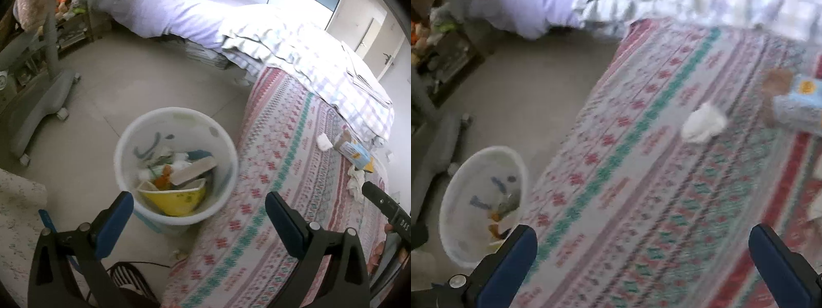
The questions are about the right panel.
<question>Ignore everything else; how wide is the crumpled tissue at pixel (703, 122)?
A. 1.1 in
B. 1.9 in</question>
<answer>B.</answer>
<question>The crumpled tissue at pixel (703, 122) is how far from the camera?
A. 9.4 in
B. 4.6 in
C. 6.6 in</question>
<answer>A.</answer>
